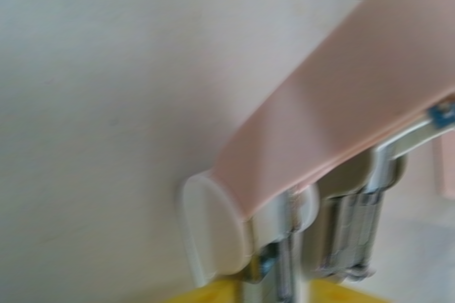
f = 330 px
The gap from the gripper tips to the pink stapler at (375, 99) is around 7 centimetres.
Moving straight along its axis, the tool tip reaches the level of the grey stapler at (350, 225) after 3 centimetres.
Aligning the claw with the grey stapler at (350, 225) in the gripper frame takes 3 centimetres right and 0 centimetres up.
